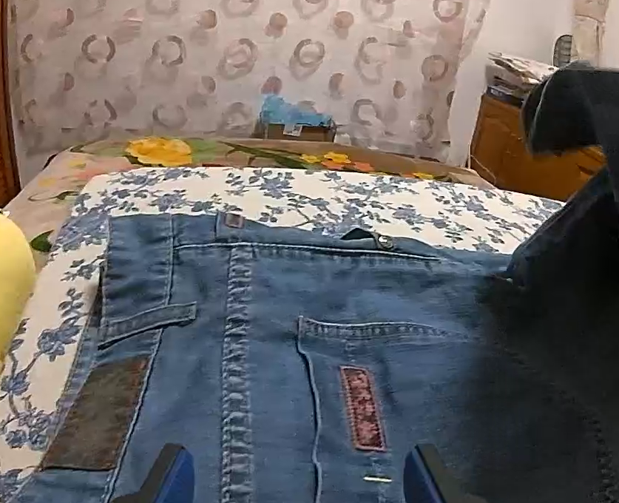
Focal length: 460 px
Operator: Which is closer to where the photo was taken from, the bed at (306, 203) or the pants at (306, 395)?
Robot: pants
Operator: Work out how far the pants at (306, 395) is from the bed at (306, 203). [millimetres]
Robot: 261
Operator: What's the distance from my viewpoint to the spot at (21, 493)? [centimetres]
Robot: 13.2
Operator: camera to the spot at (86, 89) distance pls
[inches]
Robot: 73.7
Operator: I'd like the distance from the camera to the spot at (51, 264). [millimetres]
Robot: 301
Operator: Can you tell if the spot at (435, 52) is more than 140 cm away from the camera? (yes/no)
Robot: yes
